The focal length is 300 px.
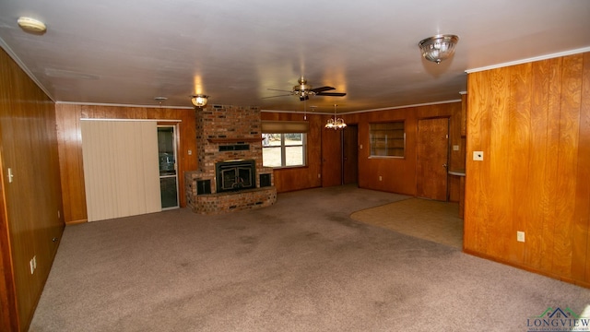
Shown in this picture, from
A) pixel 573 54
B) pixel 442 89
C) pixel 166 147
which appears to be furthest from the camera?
pixel 166 147

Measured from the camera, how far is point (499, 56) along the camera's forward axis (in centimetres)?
309

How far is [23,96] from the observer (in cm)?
310

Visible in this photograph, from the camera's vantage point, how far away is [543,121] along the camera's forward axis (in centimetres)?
320

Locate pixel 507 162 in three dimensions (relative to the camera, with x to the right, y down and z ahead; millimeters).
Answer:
(2445, -37, 3459)

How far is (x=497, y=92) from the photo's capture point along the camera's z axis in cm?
349

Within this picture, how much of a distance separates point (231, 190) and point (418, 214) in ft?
13.0

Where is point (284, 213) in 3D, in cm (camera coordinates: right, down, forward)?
(-22, 98, 620)

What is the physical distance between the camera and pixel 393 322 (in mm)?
2457

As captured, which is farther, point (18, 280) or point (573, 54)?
point (573, 54)

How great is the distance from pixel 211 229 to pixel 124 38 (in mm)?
3533

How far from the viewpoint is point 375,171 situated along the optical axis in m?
8.68

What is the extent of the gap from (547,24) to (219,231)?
474cm

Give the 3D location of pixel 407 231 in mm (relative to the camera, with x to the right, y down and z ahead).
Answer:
(1824, 1050, 4855)

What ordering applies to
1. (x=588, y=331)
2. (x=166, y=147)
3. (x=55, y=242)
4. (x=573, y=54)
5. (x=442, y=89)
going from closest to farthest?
(x=588, y=331), (x=573, y=54), (x=55, y=242), (x=442, y=89), (x=166, y=147)

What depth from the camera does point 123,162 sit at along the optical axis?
6207 mm

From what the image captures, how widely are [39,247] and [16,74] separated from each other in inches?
70.0

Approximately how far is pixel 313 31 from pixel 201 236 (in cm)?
369

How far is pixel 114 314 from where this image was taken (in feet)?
8.75

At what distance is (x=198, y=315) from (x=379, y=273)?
6.31 ft

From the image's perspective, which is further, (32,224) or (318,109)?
(318,109)

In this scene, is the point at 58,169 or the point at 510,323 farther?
the point at 58,169

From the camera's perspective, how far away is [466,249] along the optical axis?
3875 millimetres
